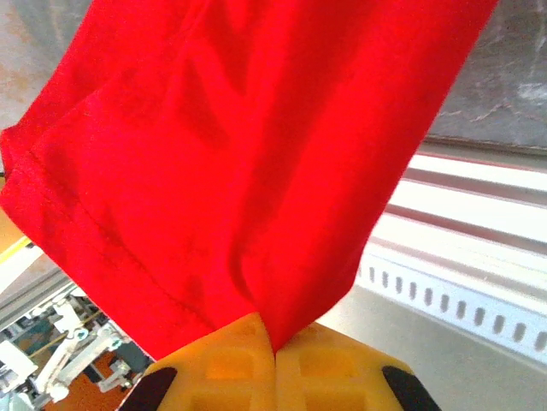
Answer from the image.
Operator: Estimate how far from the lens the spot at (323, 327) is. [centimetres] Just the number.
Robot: 8.1
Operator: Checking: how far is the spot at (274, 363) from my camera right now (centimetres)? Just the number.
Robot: 6.5
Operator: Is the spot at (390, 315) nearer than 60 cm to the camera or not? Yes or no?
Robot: yes
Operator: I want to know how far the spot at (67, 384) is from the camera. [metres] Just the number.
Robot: 1.115
